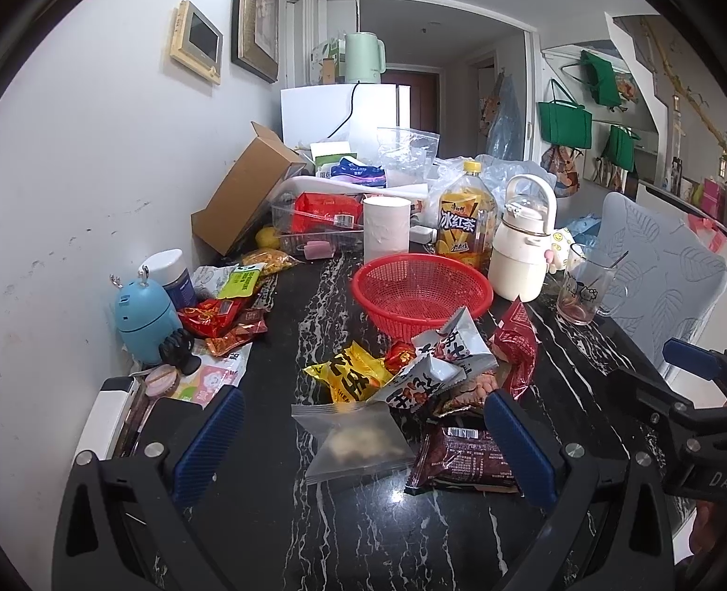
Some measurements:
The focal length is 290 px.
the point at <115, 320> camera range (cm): 27
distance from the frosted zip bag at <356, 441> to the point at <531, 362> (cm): 18
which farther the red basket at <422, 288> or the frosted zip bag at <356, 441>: red basket
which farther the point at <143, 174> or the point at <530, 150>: point at <530, 150>
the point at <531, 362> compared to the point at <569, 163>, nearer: point at <531, 362>
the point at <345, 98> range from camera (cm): 91
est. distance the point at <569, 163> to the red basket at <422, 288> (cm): 204
